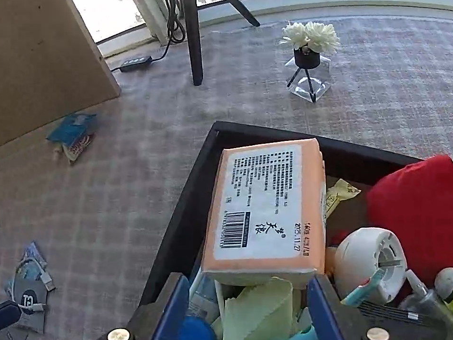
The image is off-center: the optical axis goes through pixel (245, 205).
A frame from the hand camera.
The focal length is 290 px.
Along the camera axes (x right, y down, z forward), how far is the red pouch from the camera in each direction? Give signed values in metres.
Answer: (0.154, 0.006, 0.208)
What is the position of the orange tissue pack in metres, measured from the camera along the axes x right, y down, z forward?
Answer: (0.013, 0.002, 0.215)
